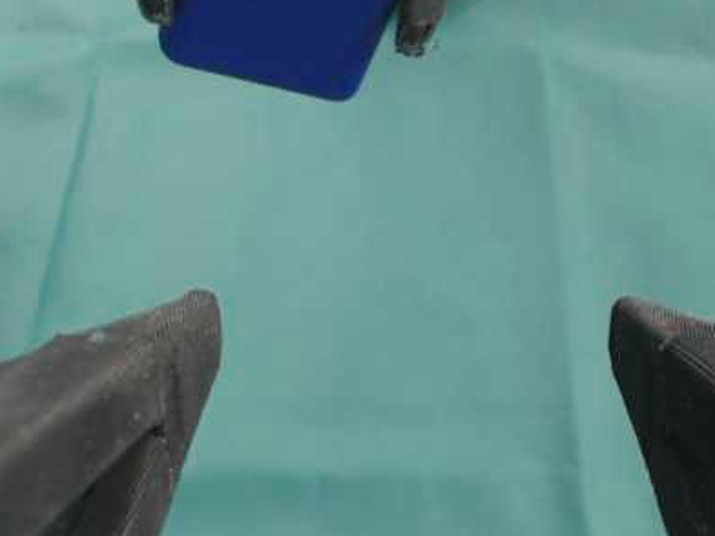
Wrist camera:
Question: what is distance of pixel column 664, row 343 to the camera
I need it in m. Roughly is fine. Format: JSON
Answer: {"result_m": 0.14}

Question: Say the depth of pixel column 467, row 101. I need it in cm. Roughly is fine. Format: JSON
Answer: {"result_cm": 61}

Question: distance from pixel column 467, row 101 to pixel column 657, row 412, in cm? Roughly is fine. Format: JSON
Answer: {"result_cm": 48}

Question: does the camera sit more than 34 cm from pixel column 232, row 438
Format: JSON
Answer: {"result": true}

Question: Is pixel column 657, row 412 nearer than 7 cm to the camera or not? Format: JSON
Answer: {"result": false}

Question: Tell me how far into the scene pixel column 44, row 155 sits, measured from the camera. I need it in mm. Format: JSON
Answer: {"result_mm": 583}

